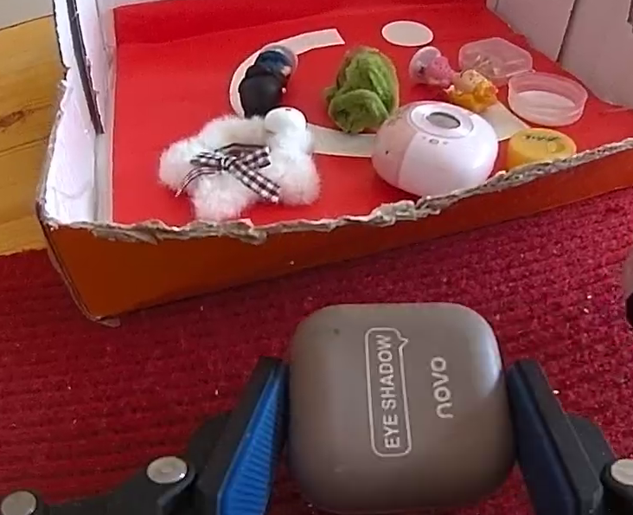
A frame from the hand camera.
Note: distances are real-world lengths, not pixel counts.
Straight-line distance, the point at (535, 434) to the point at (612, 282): 4.5 inches.
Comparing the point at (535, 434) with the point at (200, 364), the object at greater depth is the point at (200, 364).
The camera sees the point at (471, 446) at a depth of 3.9 inches.
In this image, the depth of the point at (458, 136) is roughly 7.3 inches.
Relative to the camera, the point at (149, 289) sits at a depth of 6.2 inches.
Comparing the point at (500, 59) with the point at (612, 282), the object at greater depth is the point at (500, 59).
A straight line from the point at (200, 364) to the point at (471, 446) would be 3.5 inches long.
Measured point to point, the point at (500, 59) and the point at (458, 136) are 4.3 inches apart.
